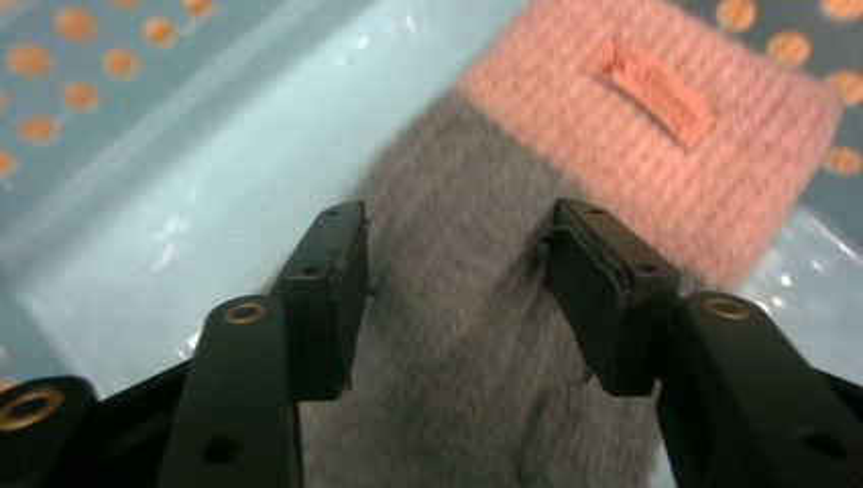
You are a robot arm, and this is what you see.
Q1. Any idea how far the small tag at column 656, row 92 is from the grey cloth at column 448, row 336? No need to be exact. Tell me briefly.
A1. 8 cm or so.

Q2. Guess the length of the small tag. No need to be exact. Tell me briefly.
A2. 3 cm.

Q3. Please tell me the depth of the small tag as seen from the camera. No need to be exact. Tell me briefly.
A3. Around 10 cm.

